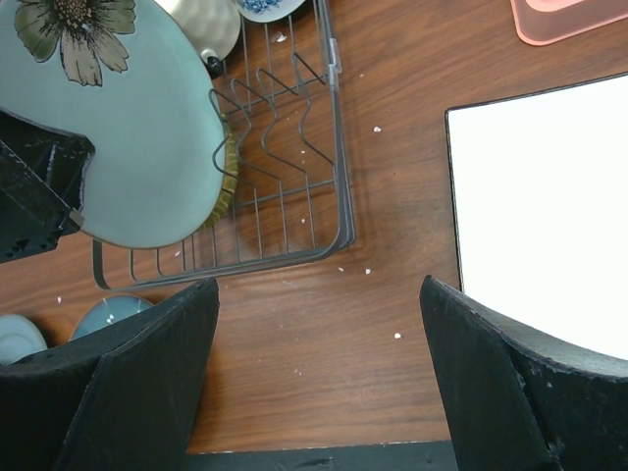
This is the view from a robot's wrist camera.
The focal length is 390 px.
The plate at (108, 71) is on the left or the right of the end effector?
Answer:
Left
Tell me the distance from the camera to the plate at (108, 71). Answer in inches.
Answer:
11.1 inches
